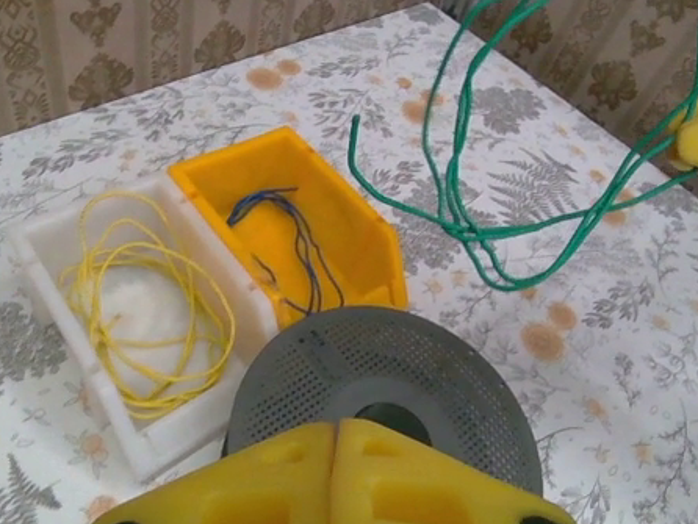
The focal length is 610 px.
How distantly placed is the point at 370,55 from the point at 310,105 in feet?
0.469

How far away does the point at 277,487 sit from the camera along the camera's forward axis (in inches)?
2.89

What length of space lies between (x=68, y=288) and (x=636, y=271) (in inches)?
21.13

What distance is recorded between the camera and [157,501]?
0.071 metres

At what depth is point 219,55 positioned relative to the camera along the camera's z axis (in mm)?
663

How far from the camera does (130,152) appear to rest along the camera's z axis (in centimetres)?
56.3

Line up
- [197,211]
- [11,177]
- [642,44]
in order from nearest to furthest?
[197,211]
[11,177]
[642,44]

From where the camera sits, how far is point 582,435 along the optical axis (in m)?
0.502

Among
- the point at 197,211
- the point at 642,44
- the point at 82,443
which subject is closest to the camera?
the point at 82,443

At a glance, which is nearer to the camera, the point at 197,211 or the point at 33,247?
the point at 33,247

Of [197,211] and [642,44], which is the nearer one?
[197,211]

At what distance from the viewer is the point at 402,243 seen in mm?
579

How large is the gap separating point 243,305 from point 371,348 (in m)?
0.092

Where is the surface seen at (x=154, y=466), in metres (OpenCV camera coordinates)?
(-0.120, 0.126, 0.374)

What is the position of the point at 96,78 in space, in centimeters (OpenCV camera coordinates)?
(-24.4, -17.6, 56.6)

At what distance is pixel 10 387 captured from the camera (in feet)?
1.337

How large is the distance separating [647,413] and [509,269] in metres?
0.167

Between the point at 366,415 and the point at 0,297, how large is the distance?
0.935ft

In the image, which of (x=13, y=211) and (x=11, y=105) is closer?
(x=13, y=211)

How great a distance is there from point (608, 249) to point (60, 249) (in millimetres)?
523

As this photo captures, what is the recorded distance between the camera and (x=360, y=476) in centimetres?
7.5

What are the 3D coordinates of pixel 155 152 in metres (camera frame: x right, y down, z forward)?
(-0.186, -0.105, 0.571)

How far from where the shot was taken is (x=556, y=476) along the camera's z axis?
0.473 m
